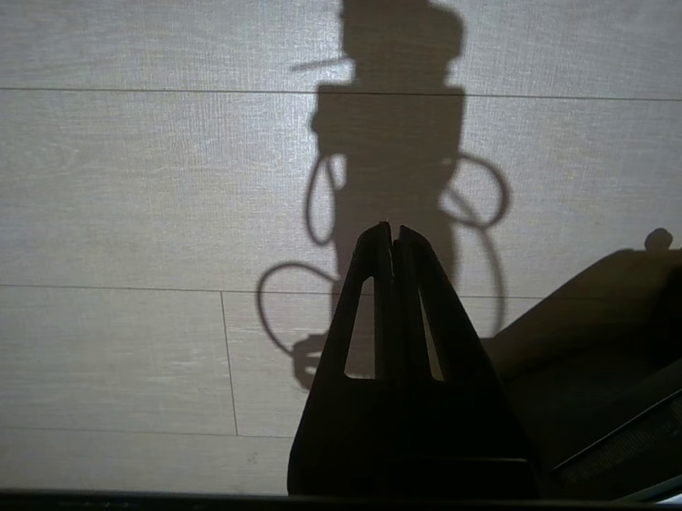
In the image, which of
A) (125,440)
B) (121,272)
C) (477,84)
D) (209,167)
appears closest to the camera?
(477,84)

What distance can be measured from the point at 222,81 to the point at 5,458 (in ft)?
1.824

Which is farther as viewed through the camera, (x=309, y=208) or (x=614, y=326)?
(x=614, y=326)

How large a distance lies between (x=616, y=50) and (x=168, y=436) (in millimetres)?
618

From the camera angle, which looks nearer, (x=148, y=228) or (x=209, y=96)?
(x=209, y=96)

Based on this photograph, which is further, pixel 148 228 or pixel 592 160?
pixel 148 228

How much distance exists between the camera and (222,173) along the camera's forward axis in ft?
1.430

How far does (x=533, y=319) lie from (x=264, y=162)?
31.8 cm

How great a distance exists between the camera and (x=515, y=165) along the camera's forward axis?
0.422m

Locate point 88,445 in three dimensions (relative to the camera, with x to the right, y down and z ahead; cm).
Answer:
(-31.3, 23.6, 57.6)

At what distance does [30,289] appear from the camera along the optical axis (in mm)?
495

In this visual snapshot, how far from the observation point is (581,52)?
15.11 inches

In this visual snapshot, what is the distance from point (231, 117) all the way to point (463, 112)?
0.673ft

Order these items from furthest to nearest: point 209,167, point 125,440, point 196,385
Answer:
point 125,440, point 196,385, point 209,167

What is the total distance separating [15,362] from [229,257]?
29.4 centimetres

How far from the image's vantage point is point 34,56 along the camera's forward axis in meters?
0.405

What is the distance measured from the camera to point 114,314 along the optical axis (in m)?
0.501

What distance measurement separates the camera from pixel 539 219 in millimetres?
440

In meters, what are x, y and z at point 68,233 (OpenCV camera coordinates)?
(-0.271, -0.022, 0.467)

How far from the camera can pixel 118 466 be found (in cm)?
58.7

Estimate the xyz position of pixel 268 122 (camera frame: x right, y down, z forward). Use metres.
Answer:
(-0.065, -0.119, 0.417)

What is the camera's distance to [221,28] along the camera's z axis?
0.389 metres

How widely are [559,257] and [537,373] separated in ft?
0.438
